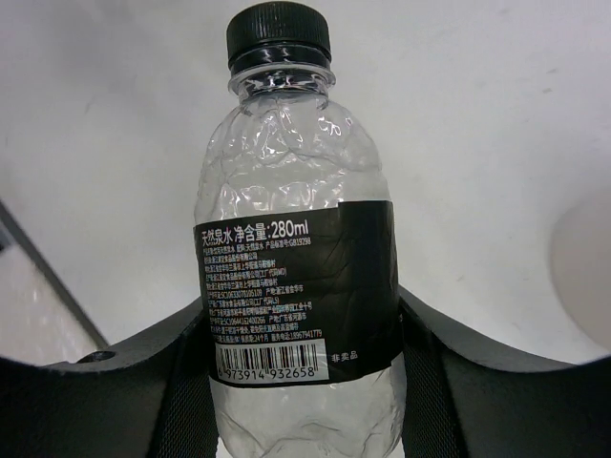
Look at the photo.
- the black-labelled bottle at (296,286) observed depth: 8.5 cm
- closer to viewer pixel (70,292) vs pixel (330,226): pixel (330,226)
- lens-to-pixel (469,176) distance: 37.4 cm
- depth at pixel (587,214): 36.0 cm
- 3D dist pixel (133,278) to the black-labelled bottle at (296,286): 29.6 cm
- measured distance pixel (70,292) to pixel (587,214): 48.8 cm
